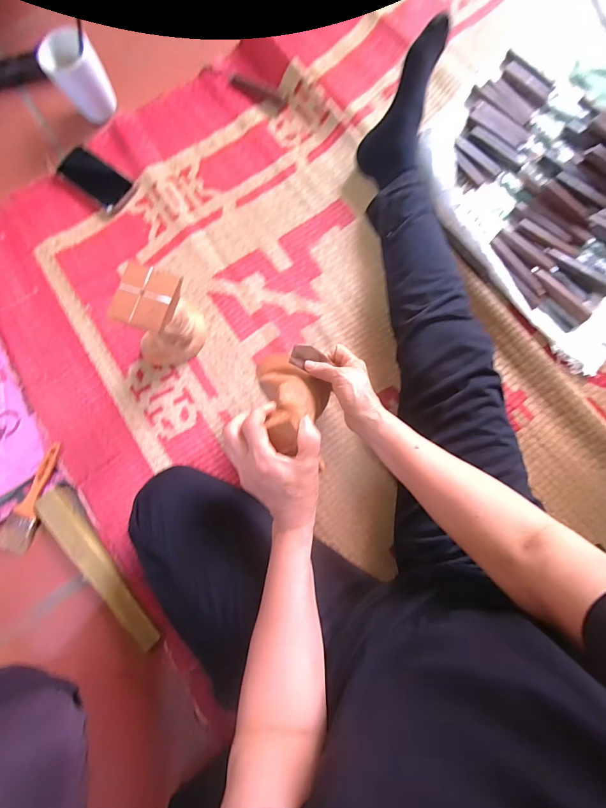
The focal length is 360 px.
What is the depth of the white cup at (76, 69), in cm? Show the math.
Edge pixels: (48, 33), (113, 116)
Physical size ≈ 18.6 cm
Apparent size = √((113 - 48)² + (116 - 33)²) = 105 px
Distance = focal length · physical size / apparent size = 360 · 18.6 / 105 = 63.8 cm
